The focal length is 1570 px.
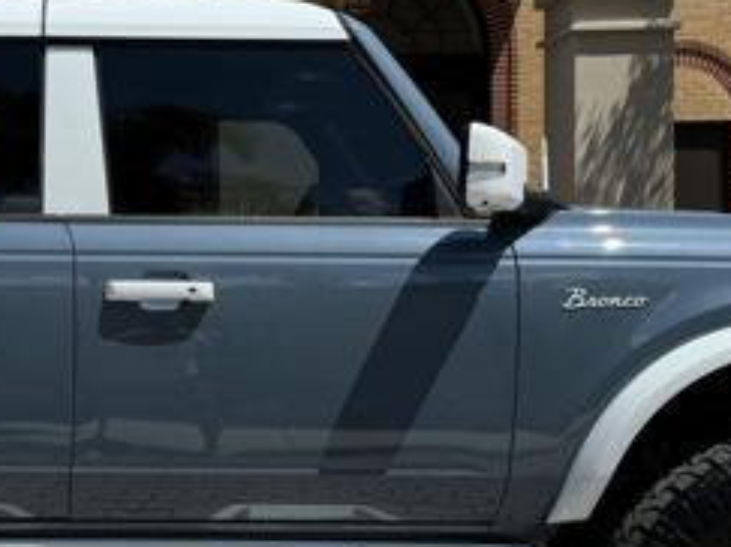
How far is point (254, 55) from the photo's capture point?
15.7 feet

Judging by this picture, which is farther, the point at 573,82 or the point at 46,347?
the point at 573,82

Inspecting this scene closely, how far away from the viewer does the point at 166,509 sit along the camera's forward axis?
4.55m

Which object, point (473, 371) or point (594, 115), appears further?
point (594, 115)

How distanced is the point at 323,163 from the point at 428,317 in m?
0.57

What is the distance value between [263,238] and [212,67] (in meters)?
0.58

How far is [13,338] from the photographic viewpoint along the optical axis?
4.38 metres

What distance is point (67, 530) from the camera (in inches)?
179

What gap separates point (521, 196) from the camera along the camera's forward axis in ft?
14.6

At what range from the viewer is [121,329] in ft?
14.5

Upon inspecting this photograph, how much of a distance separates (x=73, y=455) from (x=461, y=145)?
4.88 feet

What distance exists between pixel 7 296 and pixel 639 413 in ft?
5.97

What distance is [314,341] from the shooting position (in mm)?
4507

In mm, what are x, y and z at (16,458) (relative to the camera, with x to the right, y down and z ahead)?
(-998, 530, 4412)

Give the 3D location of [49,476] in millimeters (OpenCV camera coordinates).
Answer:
(-907, 584, 4441)

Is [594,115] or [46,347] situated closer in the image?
[46,347]

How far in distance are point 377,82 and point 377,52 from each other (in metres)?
0.10

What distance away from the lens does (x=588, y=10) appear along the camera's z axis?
48.1 feet

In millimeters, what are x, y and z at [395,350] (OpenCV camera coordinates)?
(83, 221, 4557)

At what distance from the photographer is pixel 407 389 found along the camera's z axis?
15.0 ft

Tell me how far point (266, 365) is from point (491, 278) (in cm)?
70
